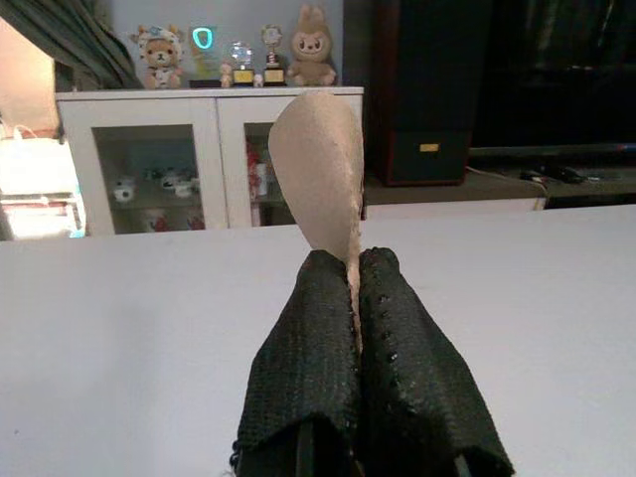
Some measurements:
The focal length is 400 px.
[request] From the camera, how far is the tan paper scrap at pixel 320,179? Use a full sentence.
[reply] The estimated depth of the tan paper scrap at pixel 320,179 from the camera is 4.3 inches.
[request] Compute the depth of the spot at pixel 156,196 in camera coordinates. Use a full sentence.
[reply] From where the picture was taken, the spot at pixel 156,196 is about 40.2 inches away.
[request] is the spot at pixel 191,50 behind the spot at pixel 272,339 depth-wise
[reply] yes
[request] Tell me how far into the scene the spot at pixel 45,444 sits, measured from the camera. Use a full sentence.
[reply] The spot at pixel 45,444 appears at a camera distance of 9.6 inches.
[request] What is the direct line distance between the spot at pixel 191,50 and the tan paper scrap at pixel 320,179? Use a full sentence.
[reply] The distance from the spot at pixel 191,50 to the tan paper scrap at pixel 320,179 is 45.0 inches.
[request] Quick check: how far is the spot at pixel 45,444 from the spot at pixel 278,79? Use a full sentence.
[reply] The straight-line distance between the spot at pixel 45,444 and the spot at pixel 278,79 is 41.4 inches.
